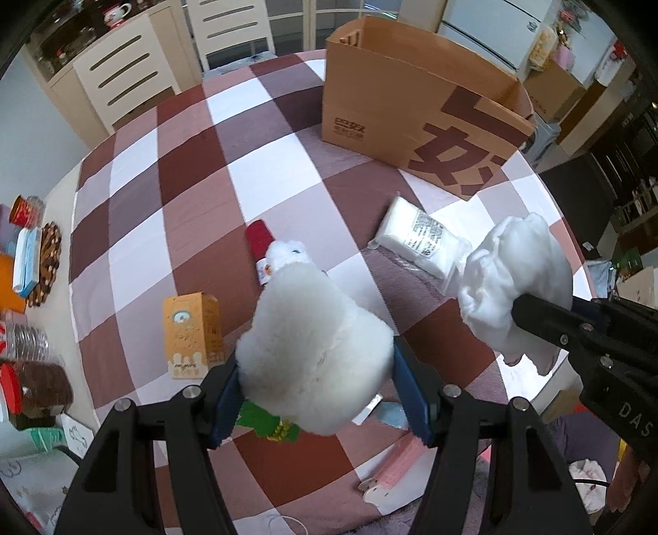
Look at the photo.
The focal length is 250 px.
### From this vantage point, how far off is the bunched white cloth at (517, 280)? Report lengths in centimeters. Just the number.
9.8

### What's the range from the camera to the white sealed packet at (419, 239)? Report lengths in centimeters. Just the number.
25.2

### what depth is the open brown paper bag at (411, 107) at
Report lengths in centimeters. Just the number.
20.5

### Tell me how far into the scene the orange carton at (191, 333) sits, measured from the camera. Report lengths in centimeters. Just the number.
20.5

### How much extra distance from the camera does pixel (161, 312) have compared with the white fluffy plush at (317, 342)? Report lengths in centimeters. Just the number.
15.8

